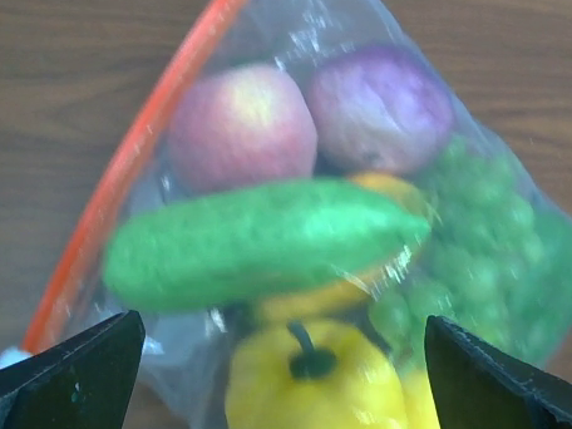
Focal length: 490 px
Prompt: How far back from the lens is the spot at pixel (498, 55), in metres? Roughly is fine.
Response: Approximately 0.35m

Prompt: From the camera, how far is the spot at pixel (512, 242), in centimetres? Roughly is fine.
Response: Approximately 21cm

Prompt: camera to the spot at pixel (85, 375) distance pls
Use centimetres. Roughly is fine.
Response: Approximately 11cm

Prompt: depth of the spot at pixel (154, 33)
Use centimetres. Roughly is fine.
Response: Approximately 28cm

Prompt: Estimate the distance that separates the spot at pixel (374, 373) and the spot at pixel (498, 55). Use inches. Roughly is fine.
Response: Approximately 11in

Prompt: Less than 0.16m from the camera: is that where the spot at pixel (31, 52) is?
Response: Nope

